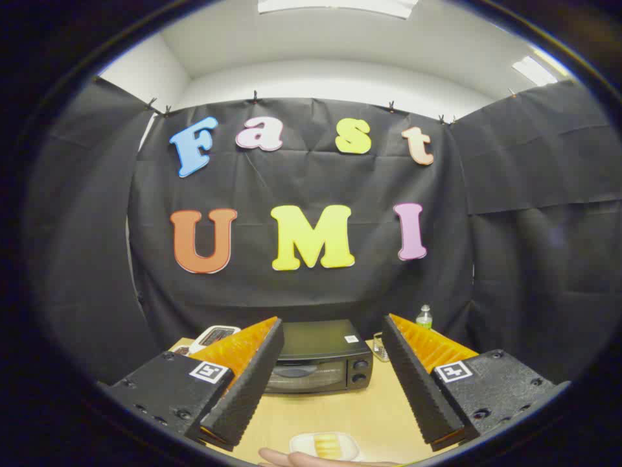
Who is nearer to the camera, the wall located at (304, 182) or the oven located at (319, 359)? The oven.
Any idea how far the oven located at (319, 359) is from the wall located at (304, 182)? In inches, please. ~32.2 in.
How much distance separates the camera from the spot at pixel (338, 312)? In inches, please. ~32.3 in.
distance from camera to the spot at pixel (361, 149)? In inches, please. ~40.2 in.
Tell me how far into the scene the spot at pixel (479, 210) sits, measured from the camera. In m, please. ~0.917 m.
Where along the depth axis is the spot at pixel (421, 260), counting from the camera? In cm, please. ~91.3 cm.
